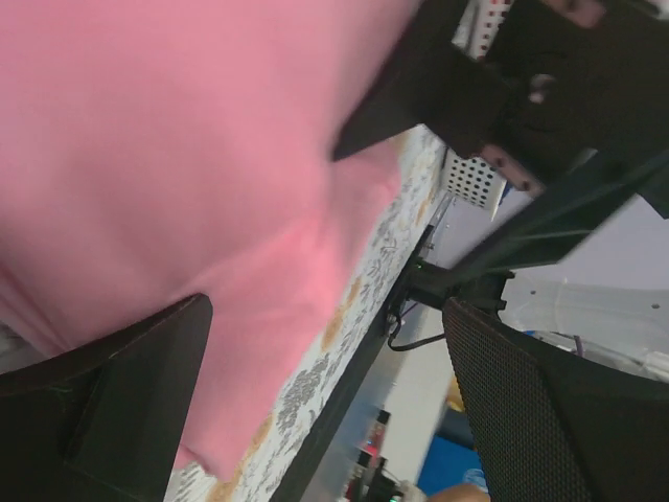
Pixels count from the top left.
Which is further off, the point at (312, 414) or the point at (548, 129)?
Answer:
The point at (312, 414)
Pick the farther one: the point at (420, 292) or the point at (107, 344).
Answer:
The point at (420, 292)
Tell me how far it is between the point at (48, 313) and the point at (312, 414).
Answer:
12.6 inches
